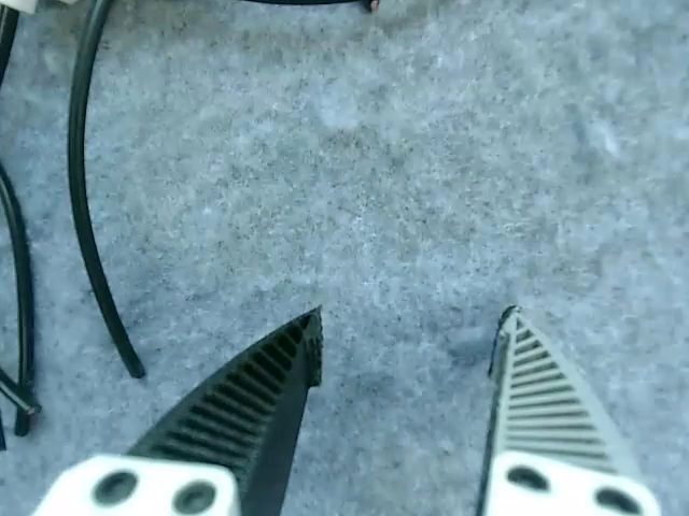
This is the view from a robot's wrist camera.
the depth at pixel 280,158? No need to be exact. Write numbers in words.
Thirteen centimetres

the depth at pixel 62,173? No need to be exact. Write numbers in words.
Fourteen centimetres

the depth at pixel 13,388? No need to be exact. Write numbers in words.
Fourteen centimetres

the depth at pixel 250,81? No need to be exact. Write numbers in words.
Fourteen centimetres

